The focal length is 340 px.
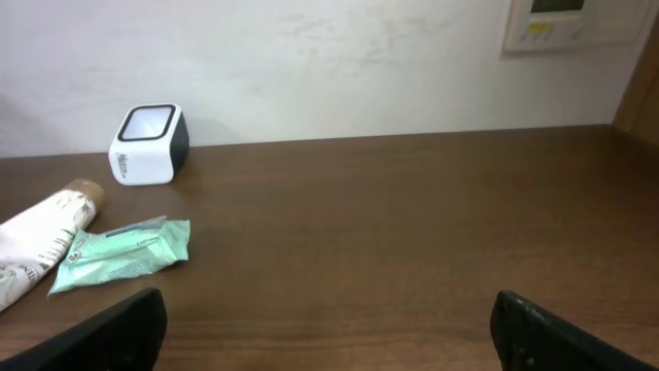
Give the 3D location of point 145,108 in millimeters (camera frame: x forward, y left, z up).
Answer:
(543, 295, 123)

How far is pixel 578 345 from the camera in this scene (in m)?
0.064

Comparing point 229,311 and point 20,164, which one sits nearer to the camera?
point 229,311

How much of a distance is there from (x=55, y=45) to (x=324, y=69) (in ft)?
1.435

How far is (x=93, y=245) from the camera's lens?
13.02 inches

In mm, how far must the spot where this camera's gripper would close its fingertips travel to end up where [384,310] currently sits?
218

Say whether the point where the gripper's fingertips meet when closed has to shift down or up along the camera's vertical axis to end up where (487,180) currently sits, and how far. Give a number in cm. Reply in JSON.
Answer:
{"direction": "up", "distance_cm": 4.0}

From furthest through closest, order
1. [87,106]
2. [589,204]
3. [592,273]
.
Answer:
[87,106] > [589,204] > [592,273]

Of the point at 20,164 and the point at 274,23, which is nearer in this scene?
the point at 274,23

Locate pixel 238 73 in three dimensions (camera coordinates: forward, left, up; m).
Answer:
(0.569, 0.150, 0.188)

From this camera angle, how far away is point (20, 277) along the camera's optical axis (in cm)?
30.7

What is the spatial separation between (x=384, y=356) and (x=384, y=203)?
212mm

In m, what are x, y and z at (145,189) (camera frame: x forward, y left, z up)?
(0.497, 0.270, -0.007)

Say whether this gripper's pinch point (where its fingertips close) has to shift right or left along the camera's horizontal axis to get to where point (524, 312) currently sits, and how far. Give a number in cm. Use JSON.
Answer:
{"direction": "right", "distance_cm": 4.8}

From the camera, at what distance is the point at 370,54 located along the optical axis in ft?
1.848

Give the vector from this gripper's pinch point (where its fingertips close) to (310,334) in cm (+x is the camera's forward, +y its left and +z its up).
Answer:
(18.2, 1.3, -9.0)

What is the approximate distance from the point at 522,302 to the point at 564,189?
46.1cm

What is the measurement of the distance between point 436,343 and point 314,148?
0.398 metres

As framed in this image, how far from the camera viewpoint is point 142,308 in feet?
0.275

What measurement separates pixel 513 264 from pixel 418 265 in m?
0.095

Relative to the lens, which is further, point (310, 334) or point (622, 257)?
point (622, 257)

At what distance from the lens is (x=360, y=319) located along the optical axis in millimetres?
286

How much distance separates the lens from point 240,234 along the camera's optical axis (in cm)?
39.3

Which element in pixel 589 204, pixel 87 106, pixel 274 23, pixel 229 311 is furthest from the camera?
pixel 87 106

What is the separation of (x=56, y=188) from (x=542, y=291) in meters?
0.659

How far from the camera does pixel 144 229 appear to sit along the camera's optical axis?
0.339m

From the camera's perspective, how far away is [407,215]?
0.412m
